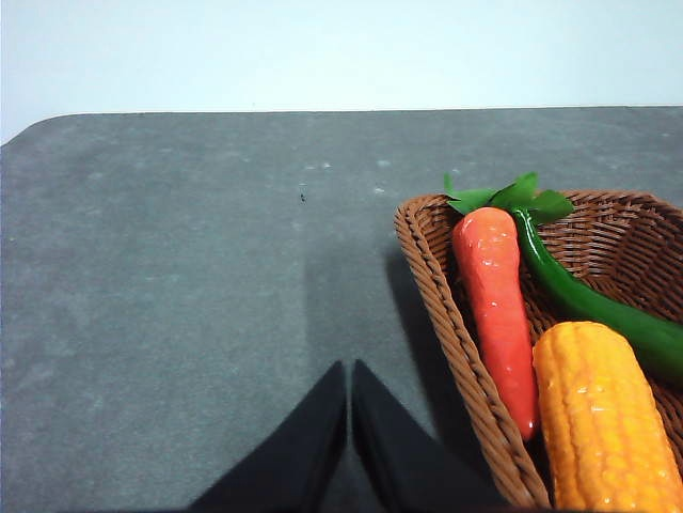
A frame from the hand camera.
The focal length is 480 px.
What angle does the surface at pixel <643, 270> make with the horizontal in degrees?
64
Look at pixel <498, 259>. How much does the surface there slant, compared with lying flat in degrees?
32
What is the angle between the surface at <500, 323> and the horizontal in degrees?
17
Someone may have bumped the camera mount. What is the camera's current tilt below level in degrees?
33
